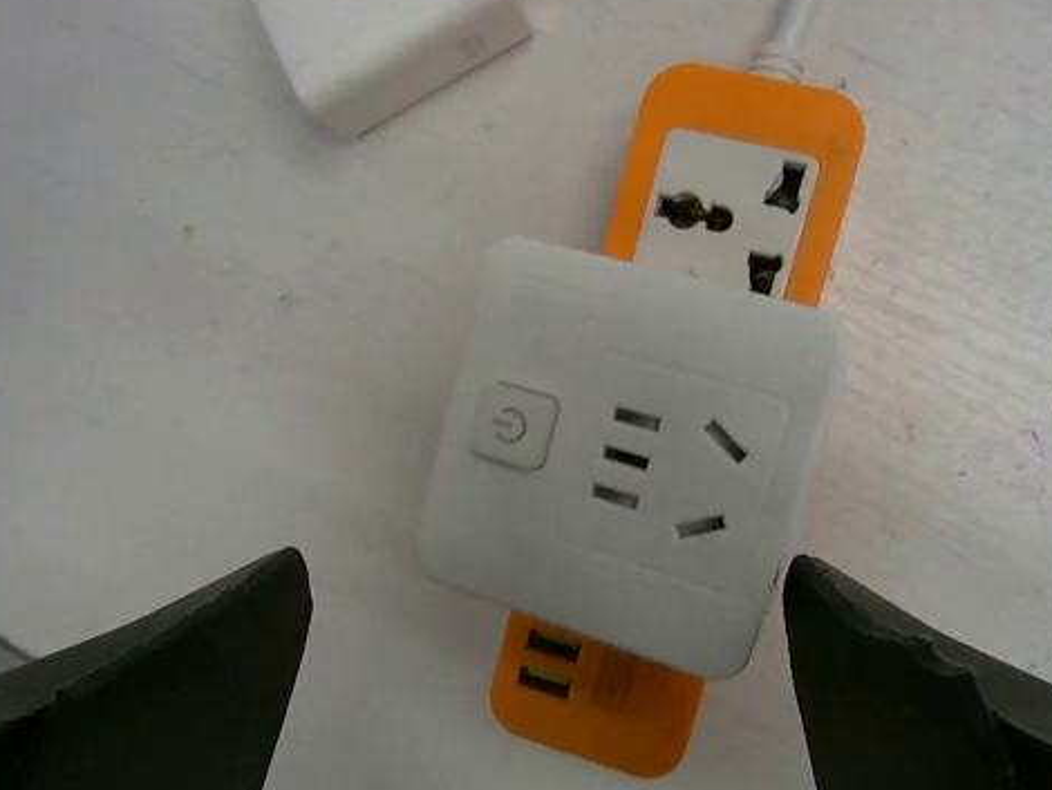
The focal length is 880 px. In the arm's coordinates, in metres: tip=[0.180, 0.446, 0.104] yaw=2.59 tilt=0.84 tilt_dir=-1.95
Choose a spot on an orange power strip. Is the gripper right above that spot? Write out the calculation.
Orange power strip: at (569, 692)
Spot straight below the gripper: (545, 578)
Offset right in the image ~ -0.007 m (measured parallel to the ground, though from here the point appears right of the landing spot)
Offset up in the image ~ -0.037 m
Image right, in the arm's axes = (cos(yaw), sin(yaw)) = (cos(2.59), sin(2.59)) = (-0.852, 0.524)
Image up, in the arm's axes = (-sin(yaw), cos(yaw)) = (-0.524, -0.852)
Move = offset right * image right + offset up * image up = -0.007 * (-0.852, 0.524) + (-0.037) * (-0.524, -0.852) = (0.025, 0.028) m
Target = tip + move = (0.180, 0.446) + (0.025, 0.028) = (0.205, 0.474) m
Distance to move = sqrt(0.025**2 + 0.028**2) = 0.038 m
Lined up (within 0.02 m)? 0.038 >= 0.02, so no
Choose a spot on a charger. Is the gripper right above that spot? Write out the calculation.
Charger: at (374, 19)
Spot straight below the gripper: (545, 578)
Offset right in the image ~ -0.052 m
Offset up in the image ~ 0.118 m
Image right, in the arm's axes = (cos(yaw), sin(yaw)) = (cos(2.59), sin(2.59)) = (-0.852, 0.524)
Image up, in the arm's axes = (-sin(yaw), cos(yaw)) = (-0.524, -0.852)
Move = offset right * image right + offset up * image up = -0.052 * (-0.852, 0.524) + 0.118 * (-0.524, -0.852) = (-0.018, -0.128) m
Target = tip + move = (0.180, 0.446) + (-0.018, -0.128) = (0.162, 0.318) m
Distance to move = sqrt((-0.018)**2 + (-0.128)**2) = 0.129 m
Lined up (within 0.02 m)? 0.129 >= 0.02, so no
